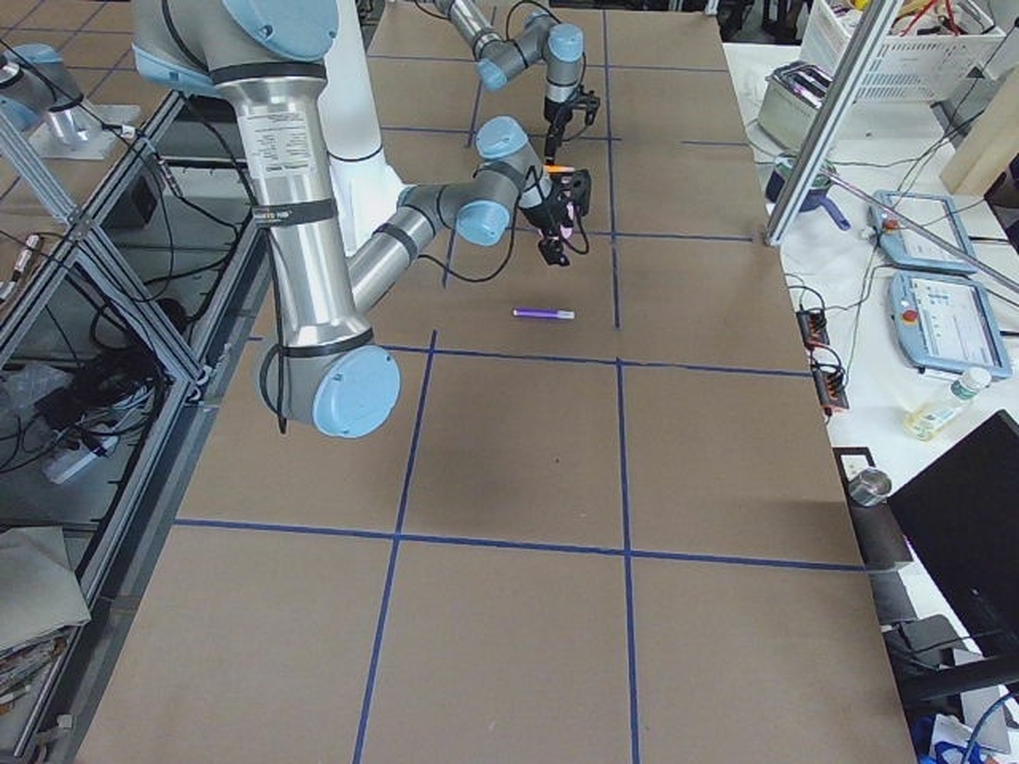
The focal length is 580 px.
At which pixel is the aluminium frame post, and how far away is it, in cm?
(882, 24), 101.1 cm
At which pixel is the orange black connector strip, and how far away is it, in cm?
(830, 381), 128.9 cm
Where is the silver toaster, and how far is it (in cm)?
(792, 96), 173.9 cm
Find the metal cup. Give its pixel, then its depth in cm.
(868, 486), 109.1 cm
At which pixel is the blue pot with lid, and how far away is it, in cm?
(817, 198), 161.0 cm
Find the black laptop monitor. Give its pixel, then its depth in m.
(959, 514), 0.856 m
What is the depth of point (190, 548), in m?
1.011
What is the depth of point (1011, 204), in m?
1.820
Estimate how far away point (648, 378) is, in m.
1.219
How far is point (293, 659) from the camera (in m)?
0.910
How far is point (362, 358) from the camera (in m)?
0.690
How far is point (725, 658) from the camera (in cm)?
91.3
